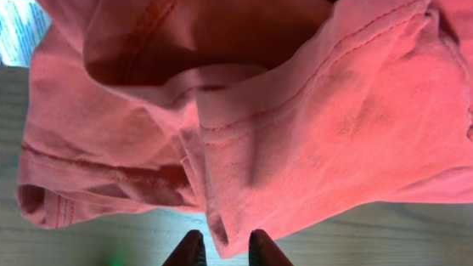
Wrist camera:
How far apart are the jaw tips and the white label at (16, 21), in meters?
0.128m
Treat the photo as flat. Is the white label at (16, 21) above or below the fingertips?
above
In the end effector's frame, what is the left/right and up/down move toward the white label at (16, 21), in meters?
left by 0.091m; up by 0.068m
